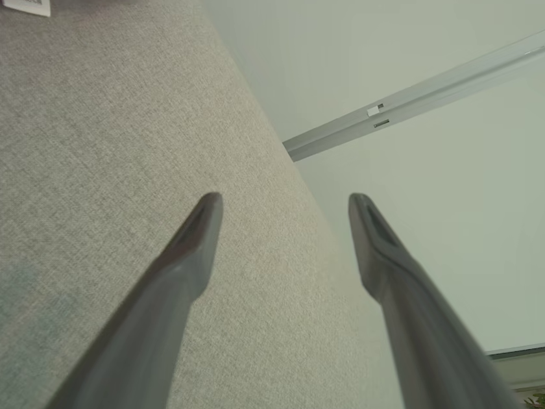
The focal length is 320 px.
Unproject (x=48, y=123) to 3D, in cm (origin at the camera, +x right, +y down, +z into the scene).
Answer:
(-10.5, -3.8, 14.7)

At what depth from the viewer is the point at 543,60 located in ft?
1.750

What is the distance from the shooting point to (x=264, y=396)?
0.228 metres

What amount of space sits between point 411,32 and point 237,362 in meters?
0.598

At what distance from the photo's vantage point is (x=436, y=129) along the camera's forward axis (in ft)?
2.180

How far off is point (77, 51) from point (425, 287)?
0.656ft

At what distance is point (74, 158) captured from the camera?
15.4 centimetres

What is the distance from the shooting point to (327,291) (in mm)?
374

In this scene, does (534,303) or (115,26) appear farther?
(534,303)

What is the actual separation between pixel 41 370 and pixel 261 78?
2.061 ft

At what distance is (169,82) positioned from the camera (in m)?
0.232

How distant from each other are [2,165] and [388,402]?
0.499 meters

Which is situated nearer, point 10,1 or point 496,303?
point 10,1

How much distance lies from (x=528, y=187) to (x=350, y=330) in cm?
60.3

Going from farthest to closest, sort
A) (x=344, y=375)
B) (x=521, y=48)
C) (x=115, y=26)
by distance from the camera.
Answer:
(x=521, y=48) > (x=344, y=375) > (x=115, y=26)

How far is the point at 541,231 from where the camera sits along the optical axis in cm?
76.3

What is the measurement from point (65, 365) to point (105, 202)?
0.073m

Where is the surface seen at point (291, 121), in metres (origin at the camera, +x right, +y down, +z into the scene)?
(0.044, -0.185, 0.708)

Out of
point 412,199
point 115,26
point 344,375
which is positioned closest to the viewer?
point 115,26

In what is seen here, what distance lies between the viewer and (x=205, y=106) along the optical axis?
0.266 metres

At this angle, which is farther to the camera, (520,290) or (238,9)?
(520,290)

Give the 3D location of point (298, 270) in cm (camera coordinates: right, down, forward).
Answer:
(2.6, 6.6, 32.5)

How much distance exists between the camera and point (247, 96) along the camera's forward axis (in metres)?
0.354
